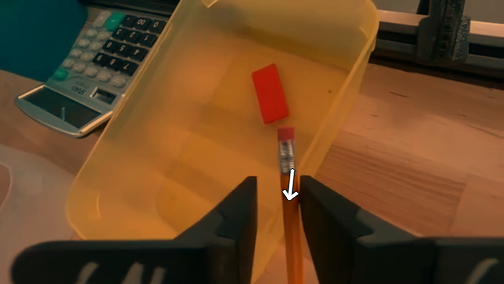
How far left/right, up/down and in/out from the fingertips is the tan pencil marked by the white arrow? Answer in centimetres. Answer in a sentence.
Expressed in the hand's own frame, the displacement to the tan pencil marked by the white arrow is 0.2 centimetres to the right, 0.1 centimetres down and 0.9 centimetres back.
